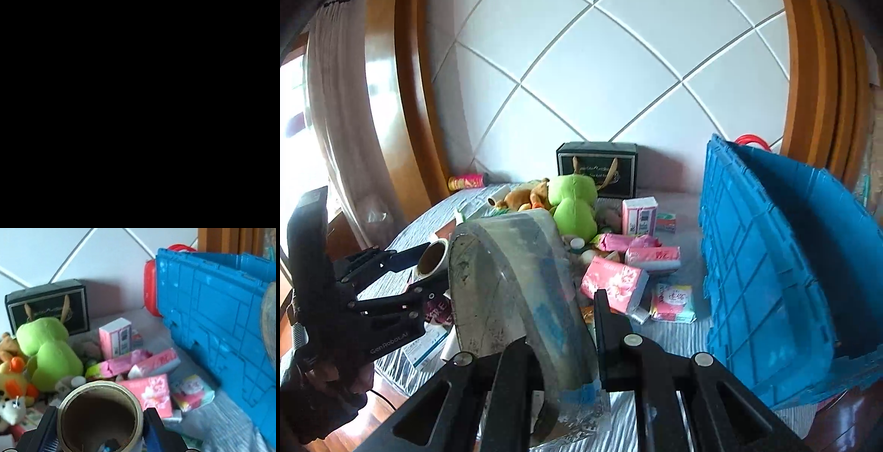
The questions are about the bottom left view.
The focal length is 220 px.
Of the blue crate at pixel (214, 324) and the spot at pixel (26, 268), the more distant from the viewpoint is the spot at pixel (26, 268).
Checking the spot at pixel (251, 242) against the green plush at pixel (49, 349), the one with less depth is the green plush at pixel (49, 349).
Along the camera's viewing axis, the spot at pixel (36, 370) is 19.3 inches out.
